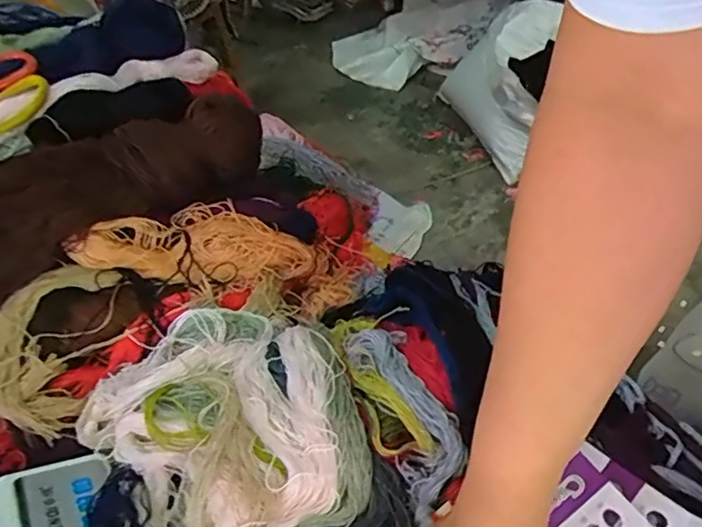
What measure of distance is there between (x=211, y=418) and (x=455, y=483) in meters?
0.177

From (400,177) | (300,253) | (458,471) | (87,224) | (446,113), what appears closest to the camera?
(458,471)

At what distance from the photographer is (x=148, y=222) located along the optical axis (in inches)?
21.29

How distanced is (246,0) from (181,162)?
2.012m

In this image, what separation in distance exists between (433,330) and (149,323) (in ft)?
0.782

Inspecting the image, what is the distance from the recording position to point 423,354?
443 millimetres

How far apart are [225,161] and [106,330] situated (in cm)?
18.5

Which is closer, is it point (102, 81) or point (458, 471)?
point (458, 471)

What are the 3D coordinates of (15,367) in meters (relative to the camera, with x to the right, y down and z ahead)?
(-0.268, 0.083, 0.486)

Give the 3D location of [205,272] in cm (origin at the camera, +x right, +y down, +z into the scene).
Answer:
(-13.4, 0.8, 55.5)

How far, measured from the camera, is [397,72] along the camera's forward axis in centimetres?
199.1

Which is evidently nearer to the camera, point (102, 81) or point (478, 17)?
point (102, 81)

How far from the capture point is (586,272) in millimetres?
281

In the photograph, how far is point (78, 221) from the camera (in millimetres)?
517

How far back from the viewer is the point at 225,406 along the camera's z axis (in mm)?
433

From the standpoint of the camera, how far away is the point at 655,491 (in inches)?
14.25

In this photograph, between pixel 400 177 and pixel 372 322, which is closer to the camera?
pixel 372 322

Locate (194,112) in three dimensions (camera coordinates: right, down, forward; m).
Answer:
(-0.143, -0.138, 0.549)

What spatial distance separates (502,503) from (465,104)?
1.571 metres

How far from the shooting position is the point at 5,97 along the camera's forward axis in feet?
1.857

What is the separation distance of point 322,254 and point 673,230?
1.254ft

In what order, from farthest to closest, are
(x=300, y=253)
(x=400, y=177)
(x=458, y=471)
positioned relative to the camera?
(x=400, y=177)
(x=300, y=253)
(x=458, y=471)

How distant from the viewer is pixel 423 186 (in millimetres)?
1626
